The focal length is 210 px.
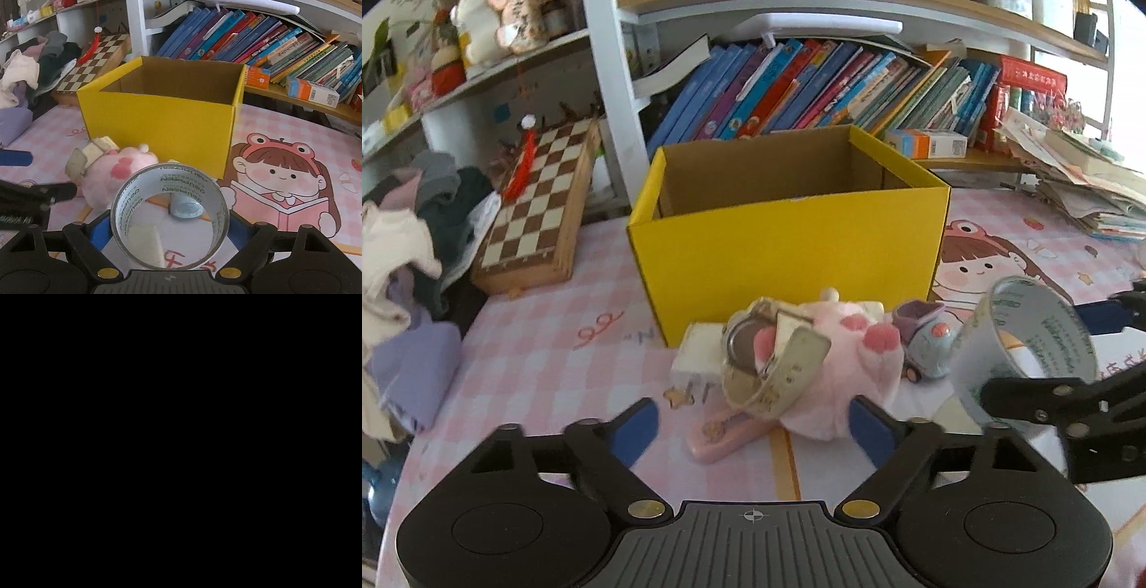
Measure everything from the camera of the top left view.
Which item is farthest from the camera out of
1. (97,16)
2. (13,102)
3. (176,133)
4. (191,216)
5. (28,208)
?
(97,16)

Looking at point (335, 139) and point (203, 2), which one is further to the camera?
point (203, 2)

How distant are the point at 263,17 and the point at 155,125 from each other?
0.42m

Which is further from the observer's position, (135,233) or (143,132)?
(143,132)

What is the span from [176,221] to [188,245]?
37 mm

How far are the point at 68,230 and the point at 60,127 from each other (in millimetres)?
433

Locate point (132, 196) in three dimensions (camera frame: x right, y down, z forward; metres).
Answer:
(-0.033, 0.034, 0.139)

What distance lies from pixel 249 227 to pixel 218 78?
0.36 metres

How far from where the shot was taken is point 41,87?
491 millimetres

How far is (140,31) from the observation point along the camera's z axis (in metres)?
0.49

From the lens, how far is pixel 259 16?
43.2cm

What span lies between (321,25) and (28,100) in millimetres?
905

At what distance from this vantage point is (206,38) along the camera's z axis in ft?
1.70

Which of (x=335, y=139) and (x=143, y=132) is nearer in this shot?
(x=143, y=132)

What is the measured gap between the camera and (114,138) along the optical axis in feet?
1.01

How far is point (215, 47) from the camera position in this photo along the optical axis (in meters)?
0.53

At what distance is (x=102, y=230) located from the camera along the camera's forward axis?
0.337 ft

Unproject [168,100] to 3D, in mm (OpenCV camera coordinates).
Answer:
(-14, -54, 241)

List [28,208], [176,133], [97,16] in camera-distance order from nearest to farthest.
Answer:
[28,208]
[176,133]
[97,16]

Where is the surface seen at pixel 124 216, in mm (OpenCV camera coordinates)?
(-38, 46, 130)

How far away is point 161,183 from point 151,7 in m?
0.62

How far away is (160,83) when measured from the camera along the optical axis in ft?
1.50

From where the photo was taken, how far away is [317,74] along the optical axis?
44.3 cm
